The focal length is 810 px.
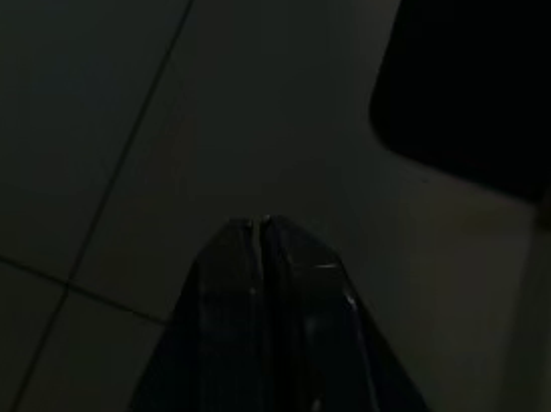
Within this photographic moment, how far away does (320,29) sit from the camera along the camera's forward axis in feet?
2.787

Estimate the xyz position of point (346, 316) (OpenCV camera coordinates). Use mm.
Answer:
(7, 11, 86)

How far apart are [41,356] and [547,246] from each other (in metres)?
0.487

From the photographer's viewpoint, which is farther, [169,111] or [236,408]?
[169,111]

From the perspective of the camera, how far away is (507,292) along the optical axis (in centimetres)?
78.4

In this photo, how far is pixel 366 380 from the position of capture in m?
0.079

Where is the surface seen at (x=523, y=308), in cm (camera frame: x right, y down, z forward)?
(22.9, 9.4, 78.1)

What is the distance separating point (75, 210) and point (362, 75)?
1.063 feet

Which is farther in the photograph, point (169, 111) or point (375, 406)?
point (169, 111)

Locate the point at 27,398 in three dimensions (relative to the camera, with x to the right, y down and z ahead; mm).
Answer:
(-214, 166, 686)

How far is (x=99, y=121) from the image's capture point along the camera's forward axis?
0.781 meters

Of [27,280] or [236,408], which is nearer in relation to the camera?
[236,408]

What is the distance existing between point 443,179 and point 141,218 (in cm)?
29.9

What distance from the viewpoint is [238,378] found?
7.9 cm

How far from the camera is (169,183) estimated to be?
0.771m

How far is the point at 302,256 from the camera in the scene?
9.4cm

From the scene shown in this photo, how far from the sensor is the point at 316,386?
7.7 cm

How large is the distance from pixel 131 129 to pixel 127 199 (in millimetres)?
73

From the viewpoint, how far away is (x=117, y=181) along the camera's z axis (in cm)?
76.3
